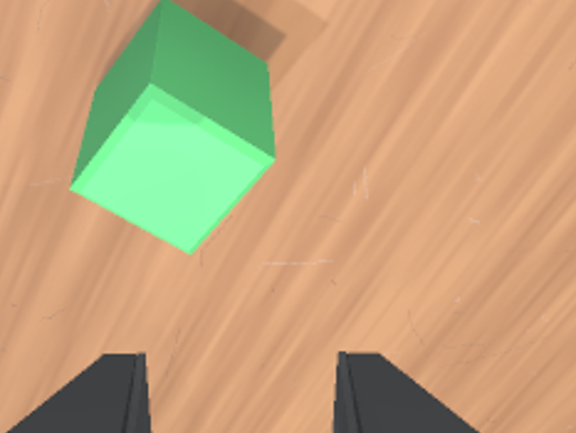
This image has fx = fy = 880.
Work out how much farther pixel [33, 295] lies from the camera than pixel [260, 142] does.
I'd say 5.6 centimeters.

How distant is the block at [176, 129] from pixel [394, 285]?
I'd say 8.2 centimeters.

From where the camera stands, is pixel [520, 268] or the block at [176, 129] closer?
Going with the block at [176, 129].

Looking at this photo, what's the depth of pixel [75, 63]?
15.6 centimeters, roughly.

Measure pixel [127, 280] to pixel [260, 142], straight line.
About 6.7 centimeters apart.

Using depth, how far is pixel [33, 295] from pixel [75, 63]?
I get 5.8 centimeters.

